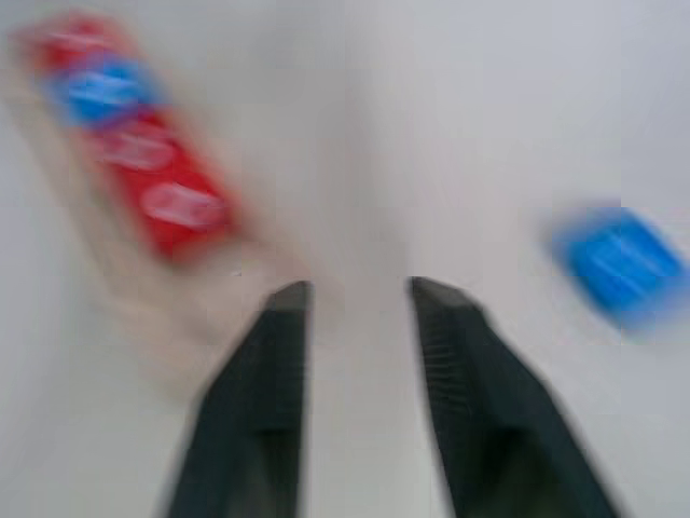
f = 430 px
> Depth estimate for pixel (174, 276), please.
15.4 centimetres
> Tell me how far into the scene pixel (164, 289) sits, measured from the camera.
15.2 centimetres
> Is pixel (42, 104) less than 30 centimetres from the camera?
yes
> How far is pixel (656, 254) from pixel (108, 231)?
19.9 centimetres
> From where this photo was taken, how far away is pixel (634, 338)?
13.8 centimetres
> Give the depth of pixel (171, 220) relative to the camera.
15.3 centimetres
